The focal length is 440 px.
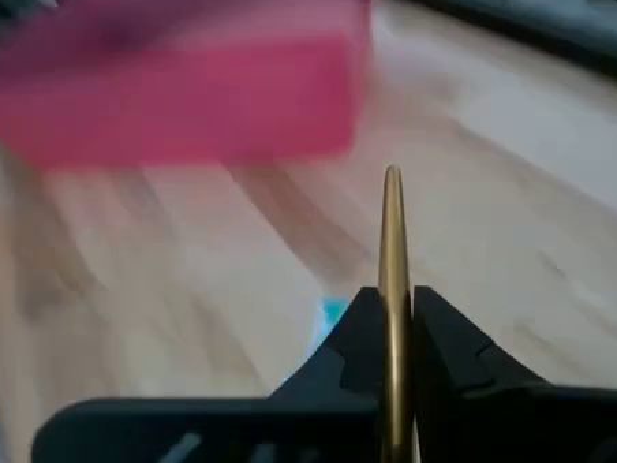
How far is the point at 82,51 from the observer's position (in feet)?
1.29

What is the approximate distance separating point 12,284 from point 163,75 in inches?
5.76

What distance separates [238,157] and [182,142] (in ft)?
0.12

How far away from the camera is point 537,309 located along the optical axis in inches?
7.20

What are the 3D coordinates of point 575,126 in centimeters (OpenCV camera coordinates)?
(16.4, -6.5, 25.6)

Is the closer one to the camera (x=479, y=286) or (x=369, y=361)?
(x=369, y=361)

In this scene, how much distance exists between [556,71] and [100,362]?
0.34 m

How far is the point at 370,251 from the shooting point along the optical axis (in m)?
0.23

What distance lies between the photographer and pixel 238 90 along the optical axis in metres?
0.25

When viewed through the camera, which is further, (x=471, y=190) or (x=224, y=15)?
(x=224, y=15)

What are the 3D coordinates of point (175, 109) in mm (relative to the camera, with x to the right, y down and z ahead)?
(-78, -72, 266)

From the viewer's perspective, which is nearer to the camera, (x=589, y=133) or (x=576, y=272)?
(x=576, y=272)

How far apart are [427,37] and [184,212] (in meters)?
0.26

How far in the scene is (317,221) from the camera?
0.25m

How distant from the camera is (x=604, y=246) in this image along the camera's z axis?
19.6cm

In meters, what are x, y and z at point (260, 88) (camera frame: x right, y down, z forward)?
(-0.026, -0.079, 0.244)

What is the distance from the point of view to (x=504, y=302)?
0.19 m

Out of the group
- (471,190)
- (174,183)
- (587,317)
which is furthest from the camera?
(174,183)

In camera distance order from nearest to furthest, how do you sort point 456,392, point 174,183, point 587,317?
point 456,392 < point 587,317 < point 174,183

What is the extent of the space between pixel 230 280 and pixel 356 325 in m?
0.16

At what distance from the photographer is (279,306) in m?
0.21

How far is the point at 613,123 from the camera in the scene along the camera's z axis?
24.9cm

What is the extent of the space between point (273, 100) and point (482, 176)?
0.416 feet
